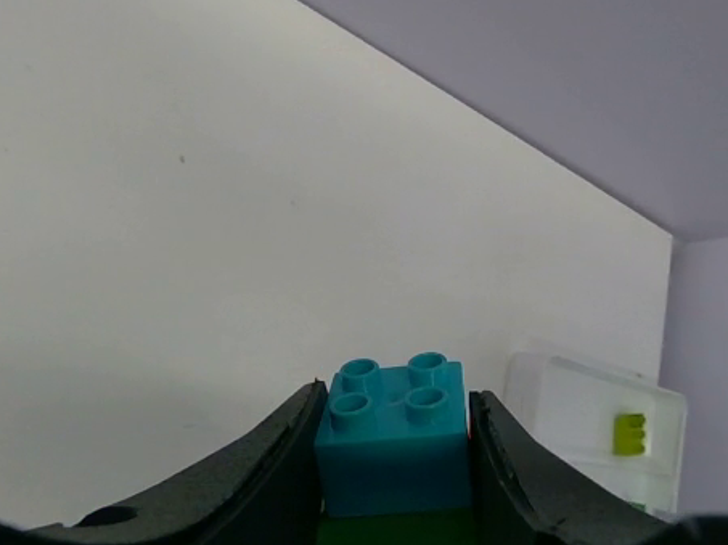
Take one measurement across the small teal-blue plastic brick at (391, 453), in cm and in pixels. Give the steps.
Physical span ~ 3.2 cm
Edge pixels: (386, 368), (396, 513)
Span in pixels = sqrt((396 - 386)**2 + (513 - 368)**2) = 145 px
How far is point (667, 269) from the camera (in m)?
0.79
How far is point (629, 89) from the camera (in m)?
0.51
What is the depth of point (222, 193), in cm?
41.6
